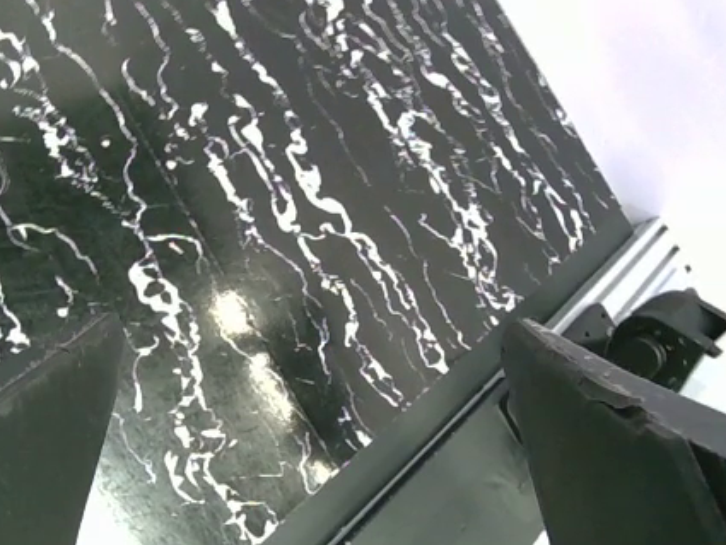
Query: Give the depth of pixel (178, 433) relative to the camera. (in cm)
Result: 43.1cm.
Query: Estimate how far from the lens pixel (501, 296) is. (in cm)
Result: 65.1cm.
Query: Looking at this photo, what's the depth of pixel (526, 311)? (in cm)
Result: 66.6cm.
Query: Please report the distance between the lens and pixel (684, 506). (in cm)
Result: 8.1cm.
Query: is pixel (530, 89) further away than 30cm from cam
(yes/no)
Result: Yes.
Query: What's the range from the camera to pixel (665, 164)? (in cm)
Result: 82.3cm.
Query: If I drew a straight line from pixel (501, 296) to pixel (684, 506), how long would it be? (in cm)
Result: 57.8cm.
